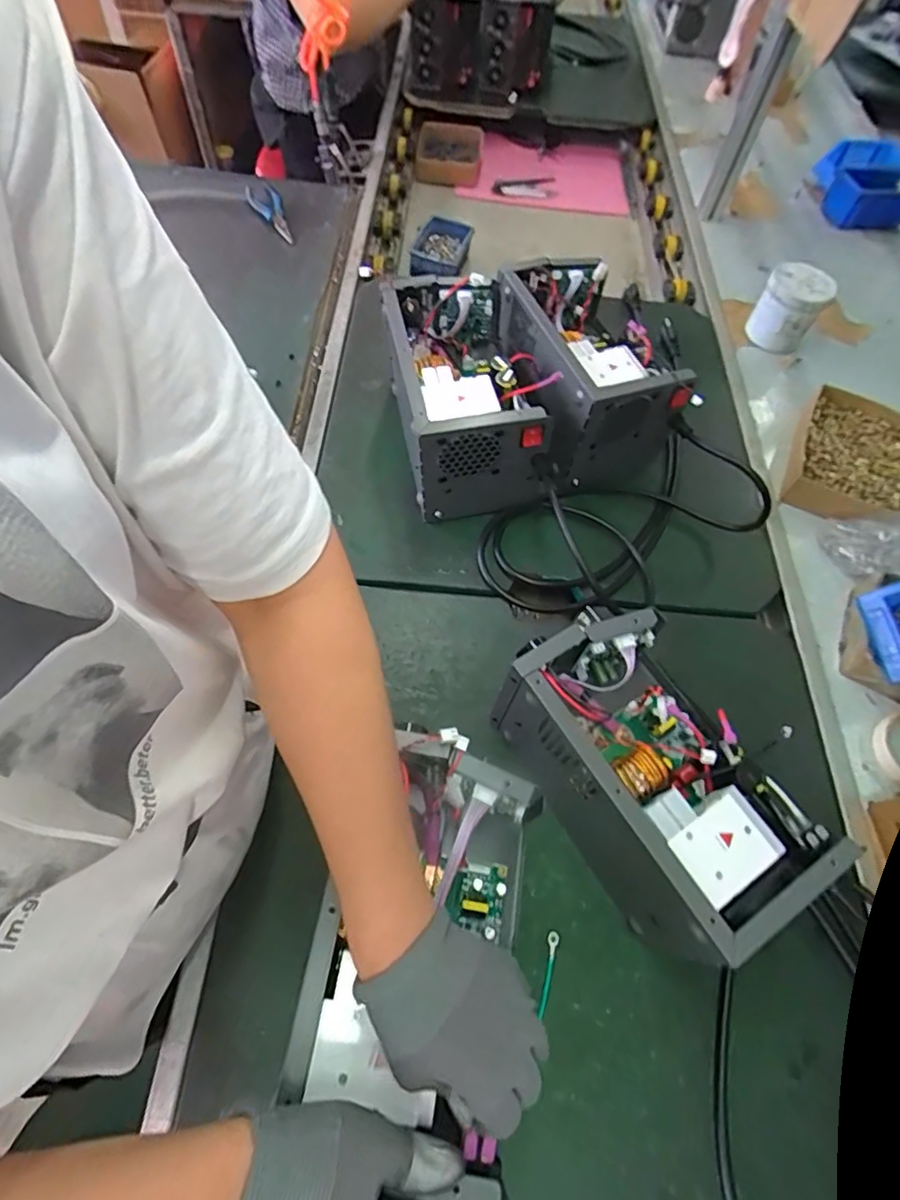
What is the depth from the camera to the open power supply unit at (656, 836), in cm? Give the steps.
Edges: (583, 613), (792, 922)
Actual size across the line of sight ≈ 33.3 cm
Size in pixels = √((792 - 583)² + (922 - 613)²) = 373 px
Focal length ≈ 570 px
Depth = focal length · actual size / size in pixels = 570 · 33.3 / 373 = 50.9 cm
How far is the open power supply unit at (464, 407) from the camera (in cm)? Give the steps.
Edges: (443, 278), (494, 513)
Actual size across the line of sight ≈ 29.8 cm
Size in pixels = √((494 - 443)² + (513 - 278)²) = 240 px
Depth = focal length · actual size / size in pixels = 570 · 29.8 / 240 = 70.8 cm
